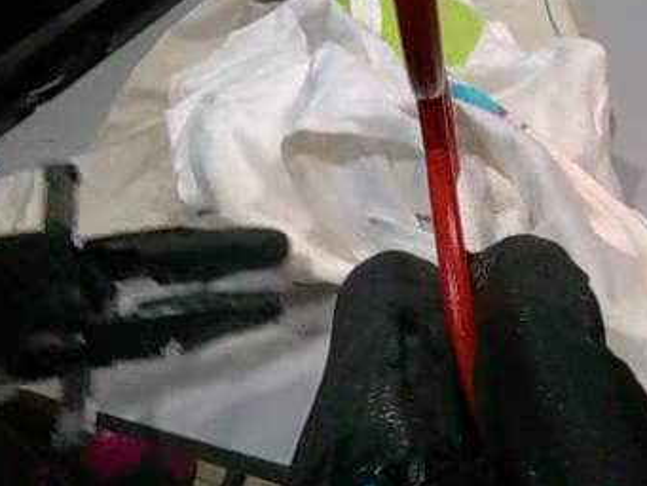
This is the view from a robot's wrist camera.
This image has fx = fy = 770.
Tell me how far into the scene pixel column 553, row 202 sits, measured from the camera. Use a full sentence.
Measured from the camera, pixel column 553, row 202 is 244 millimetres away.
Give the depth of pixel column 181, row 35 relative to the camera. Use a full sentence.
The distance between the lens and pixel column 181, row 35 is 621 millimetres.
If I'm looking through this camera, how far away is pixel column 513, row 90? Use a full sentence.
From the lens, pixel column 513, row 90 is about 337 millimetres away.
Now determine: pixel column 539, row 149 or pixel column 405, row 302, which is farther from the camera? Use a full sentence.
In terms of distance to the camera, between pixel column 539, row 149 and pixel column 405, row 302 the larger belongs to pixel column 539, row 149.
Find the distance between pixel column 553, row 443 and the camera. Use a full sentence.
Relative to the camera, pixel column 553, row 443 sits at a depth of 58 millimetres.
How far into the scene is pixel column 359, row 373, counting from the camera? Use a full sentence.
The distance between the camera and pixel column 359, row 373 comes out to 68 millimetres.
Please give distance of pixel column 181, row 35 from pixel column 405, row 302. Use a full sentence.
The actual distance between pixel column 181, row 35 and pixel column 405, row 302 is close to 583 millimetres.
